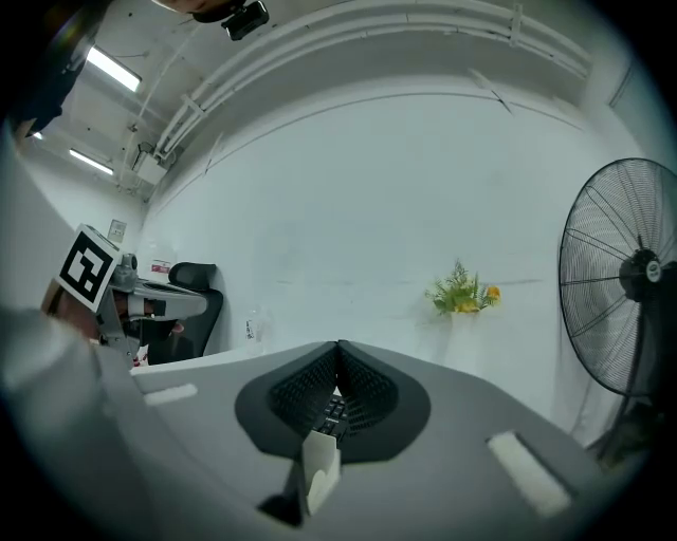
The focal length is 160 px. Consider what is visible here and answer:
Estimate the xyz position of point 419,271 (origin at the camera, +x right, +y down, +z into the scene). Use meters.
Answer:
(0.249, 0.013, 0.461)

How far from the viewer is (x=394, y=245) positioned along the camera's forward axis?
500mm

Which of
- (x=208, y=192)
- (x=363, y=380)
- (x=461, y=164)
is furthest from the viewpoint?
(x=208, y=192)

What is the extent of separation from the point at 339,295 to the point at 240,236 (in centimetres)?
61.5

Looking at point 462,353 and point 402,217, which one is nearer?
point 462,353

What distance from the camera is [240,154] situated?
0.96 m

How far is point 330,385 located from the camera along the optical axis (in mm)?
96

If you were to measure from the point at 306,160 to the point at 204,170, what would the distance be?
1.35 meters

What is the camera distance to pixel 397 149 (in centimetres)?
55.6

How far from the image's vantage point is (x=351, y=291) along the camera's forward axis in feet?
1.71

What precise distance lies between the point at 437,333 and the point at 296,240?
59.5 cm

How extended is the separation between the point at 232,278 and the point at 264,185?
52.1 centimetres

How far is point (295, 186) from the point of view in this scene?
686 millimetres

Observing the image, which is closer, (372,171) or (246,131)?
(372,171)

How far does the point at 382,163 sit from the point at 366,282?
0.48 m

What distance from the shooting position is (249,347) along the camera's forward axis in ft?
1.76

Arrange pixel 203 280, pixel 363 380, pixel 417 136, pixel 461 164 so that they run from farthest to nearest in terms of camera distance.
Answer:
pixel 203 280 → pixel 417 136 → pixel 461 164 → pixel 363 380

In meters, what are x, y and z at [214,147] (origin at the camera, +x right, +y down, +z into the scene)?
(-1.373, -1.322, 1.240)

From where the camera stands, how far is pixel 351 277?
1.734ft

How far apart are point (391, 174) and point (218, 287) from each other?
999mm

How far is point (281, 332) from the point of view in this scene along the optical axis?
0.58m

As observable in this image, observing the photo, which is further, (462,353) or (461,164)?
(461,164)

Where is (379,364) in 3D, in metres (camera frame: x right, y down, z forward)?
(0.021, 0.051, 0.075)
